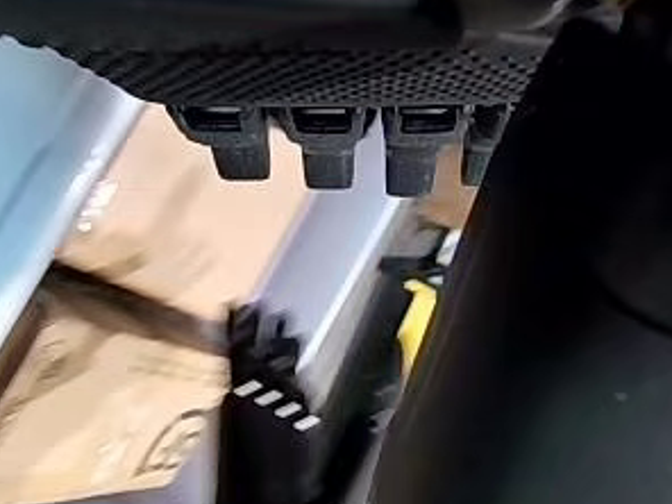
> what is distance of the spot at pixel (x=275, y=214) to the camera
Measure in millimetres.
Its depth is about 700 millimetres.
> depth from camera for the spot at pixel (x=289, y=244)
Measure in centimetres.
Its depth is about 74.2 centimetres.
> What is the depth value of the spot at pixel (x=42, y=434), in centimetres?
Looks like 47.4 centimetres.
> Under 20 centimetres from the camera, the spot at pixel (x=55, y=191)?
no
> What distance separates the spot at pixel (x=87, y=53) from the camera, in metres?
Its depth is about 0.080 metres.
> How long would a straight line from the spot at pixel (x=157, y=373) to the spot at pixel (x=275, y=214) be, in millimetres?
It comes to 211 millimetres.
